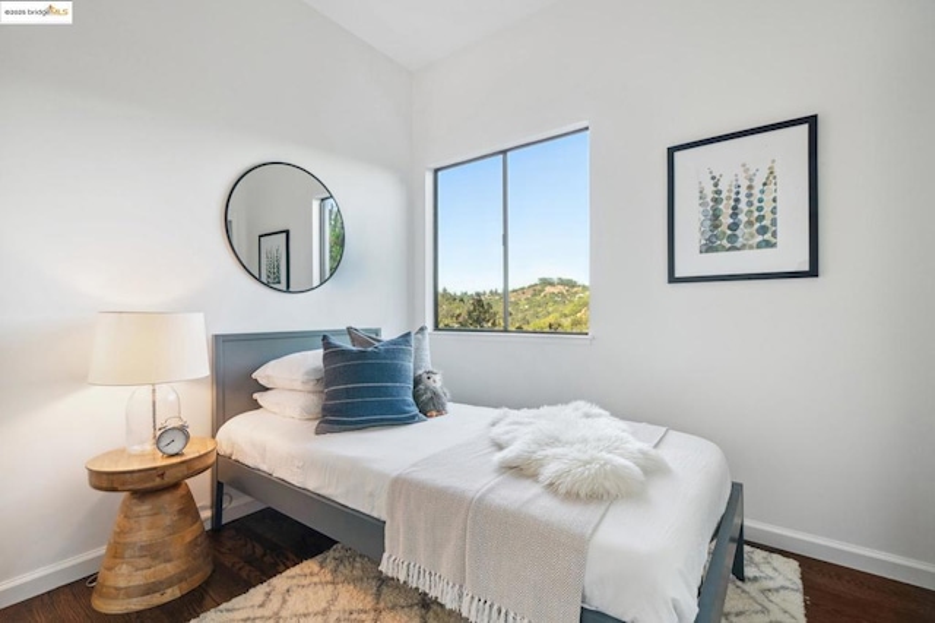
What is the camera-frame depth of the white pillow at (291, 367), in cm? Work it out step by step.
Edge pixels: (251, 375), (323, 375)
Physical size parallel to the image plane ≈ 39.7 cm
Size in the image = 323 - 251 = 72 px
Focal length ≈ 430 px
Depth = focal length · physical size / size in the image = 430 · 39.7 / 72 = 237.1 cm
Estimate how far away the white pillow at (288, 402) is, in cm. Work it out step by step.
Edge pixels: (253, 398), (323, 403)
Physical size parallel to the image plane ≈ 37.1 cm
Size in the image = √((323 - 253)² + (403 - 398)²) = 70 px
Depth = focal length · physical size / size in the image = 430 · 37.1 / 70 = 227.9 cm
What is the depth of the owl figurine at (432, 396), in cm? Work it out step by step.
Edge pixels: (431, 369), (431, 418)
Physical size parallel to the image plane ≈ 26.8 cm
Size in the image = 418 - 369 = 49 px
Depth = focal length · physical size / size in the image = 430 · 26.8 / 49 = 235.2 cm
